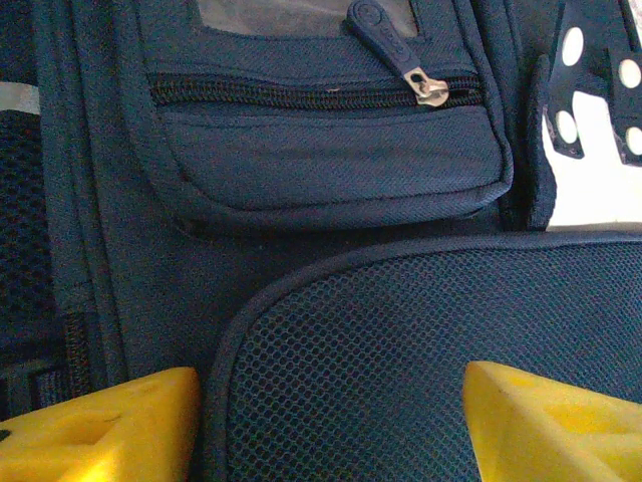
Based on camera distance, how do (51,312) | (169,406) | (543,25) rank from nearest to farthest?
(169,406) → (51,312) → (543,25)

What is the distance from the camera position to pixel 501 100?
15.0 centimetres

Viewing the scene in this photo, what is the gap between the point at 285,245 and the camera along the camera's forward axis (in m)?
0.119

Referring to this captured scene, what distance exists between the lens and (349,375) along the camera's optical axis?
101 mm

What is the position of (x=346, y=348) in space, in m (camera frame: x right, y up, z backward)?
(0.006, -0.028, -0.102)

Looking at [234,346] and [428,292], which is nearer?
[234,346]

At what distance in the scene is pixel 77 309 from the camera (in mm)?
97

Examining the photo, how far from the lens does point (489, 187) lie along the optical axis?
0.440 ft

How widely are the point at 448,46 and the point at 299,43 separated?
0.060 m

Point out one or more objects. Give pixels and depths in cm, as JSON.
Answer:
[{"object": "pocket", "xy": [330, 151], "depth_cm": 12.0}]

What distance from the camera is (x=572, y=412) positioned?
0.071m

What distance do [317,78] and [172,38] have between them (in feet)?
0.145

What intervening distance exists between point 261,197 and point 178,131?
2.8 centimetres

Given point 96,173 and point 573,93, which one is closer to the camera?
point 96,173

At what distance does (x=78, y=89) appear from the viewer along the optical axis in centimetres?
10.5

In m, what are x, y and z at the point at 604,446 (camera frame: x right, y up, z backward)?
(0.042, -0.031, -0.058)

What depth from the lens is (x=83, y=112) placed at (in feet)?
0.344

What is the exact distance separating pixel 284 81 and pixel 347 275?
6.3 centimetres
